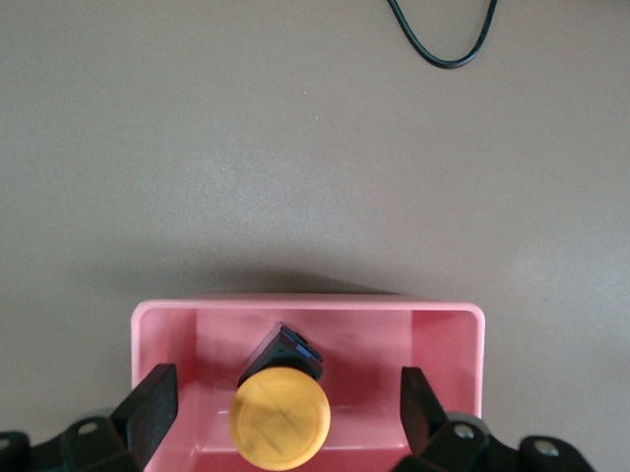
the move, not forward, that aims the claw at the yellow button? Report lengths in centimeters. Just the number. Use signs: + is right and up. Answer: -0.3, -0.2
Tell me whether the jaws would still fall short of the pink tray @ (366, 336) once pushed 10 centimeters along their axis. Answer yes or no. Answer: No.
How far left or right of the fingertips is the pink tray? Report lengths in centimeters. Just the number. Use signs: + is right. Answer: 4.1
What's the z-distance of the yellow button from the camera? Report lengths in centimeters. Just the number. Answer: 14.2
